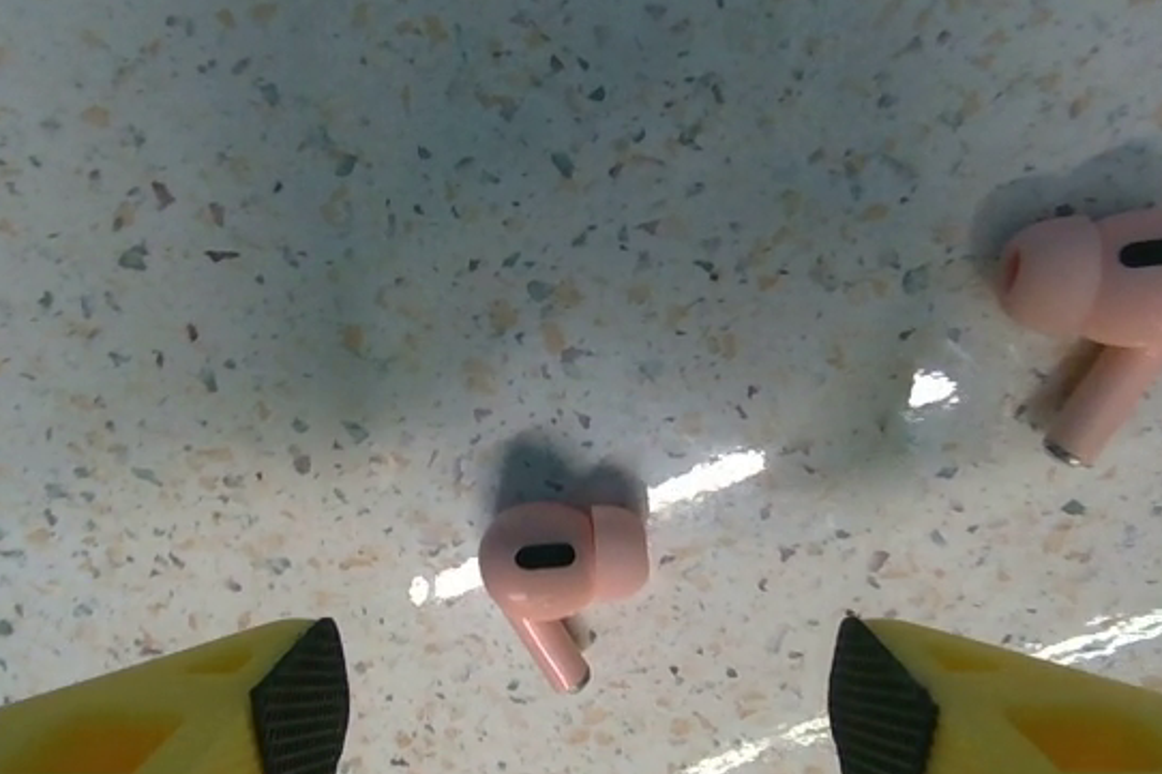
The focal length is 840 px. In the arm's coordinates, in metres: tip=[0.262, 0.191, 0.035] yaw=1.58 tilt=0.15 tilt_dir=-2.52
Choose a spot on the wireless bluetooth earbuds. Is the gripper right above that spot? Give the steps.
Wireless bluetooth earbuds: at (562, 558)
Going straight down, the gripper lands at: (596, 591)
Error right in the image: about -0.004 m
Error up in the image: about 0.005 m
Image right, in the arm's axes = (cos(yaw), sin(yaw)) = (cos(1.58), sin(1.58)) = (-0.009, 1.000)
Image up, in the arm's axes = (-sin(yaw), cos(yaw)) = (-1.000, -0.009)
Move = error right * image right + error up * image up = -0.004 * (-0.009, 1.000) + 0.005 * (-1.000, -0.009) = (-0.005, -0.004) m
Goal = tip + move = (0.262, 0.191) + (-0.005, -0.004) = (0.257, 0.187) m
Length of the move = sqrt((-0.005)^2 + (-0.004)^2) = 0.006 m
Lined up (within 0.02 m)? 0.006 < 0.02, so yes
